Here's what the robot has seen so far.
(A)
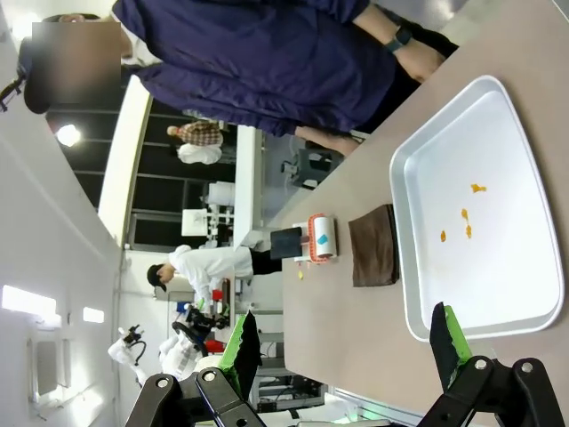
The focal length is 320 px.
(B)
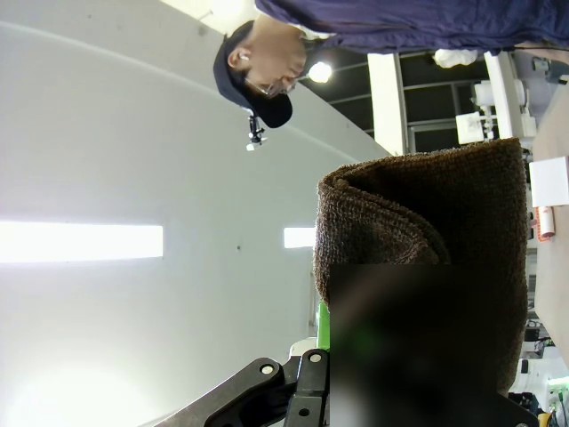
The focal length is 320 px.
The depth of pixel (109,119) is 1441 millimetres.
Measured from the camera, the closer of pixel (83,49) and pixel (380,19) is pixel (380,19).
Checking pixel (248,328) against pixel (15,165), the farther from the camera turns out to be pixel (248,328).
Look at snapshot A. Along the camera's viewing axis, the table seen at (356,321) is 713 millimetres out.
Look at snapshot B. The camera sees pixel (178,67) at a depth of 1767 millimetres.
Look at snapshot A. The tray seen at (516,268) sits 340 millimetres from the camera.
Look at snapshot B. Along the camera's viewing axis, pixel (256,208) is 2392 millimetres out.
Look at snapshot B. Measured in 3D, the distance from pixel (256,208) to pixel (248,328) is 897 millimetres.
